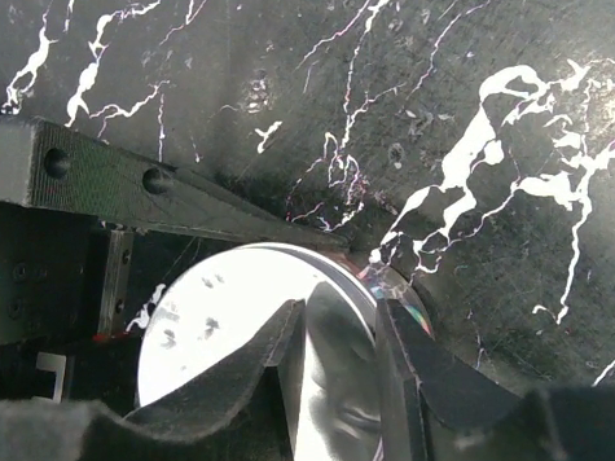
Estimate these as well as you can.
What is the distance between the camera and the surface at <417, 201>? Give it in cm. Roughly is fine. 21 cm.
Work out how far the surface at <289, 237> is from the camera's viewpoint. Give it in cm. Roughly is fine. 20 cm.
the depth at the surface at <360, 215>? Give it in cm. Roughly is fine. 22 cm.
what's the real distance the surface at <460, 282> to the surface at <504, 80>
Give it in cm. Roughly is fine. 7 cm.
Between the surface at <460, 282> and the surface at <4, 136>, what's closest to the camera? The surface at <4, 136>.
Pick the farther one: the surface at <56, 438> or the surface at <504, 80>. The surface at <504, 80>.
